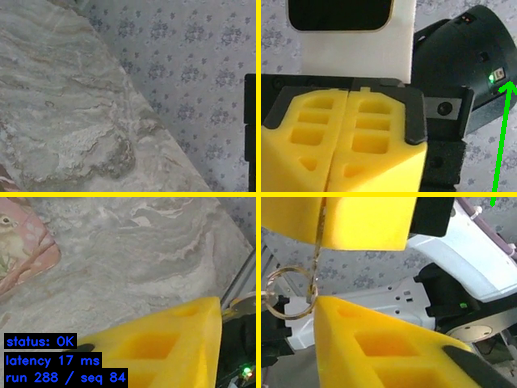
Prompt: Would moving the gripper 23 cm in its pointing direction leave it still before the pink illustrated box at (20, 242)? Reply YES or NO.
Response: NO

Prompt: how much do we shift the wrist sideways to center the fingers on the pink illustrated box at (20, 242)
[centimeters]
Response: left: 23.1 cm

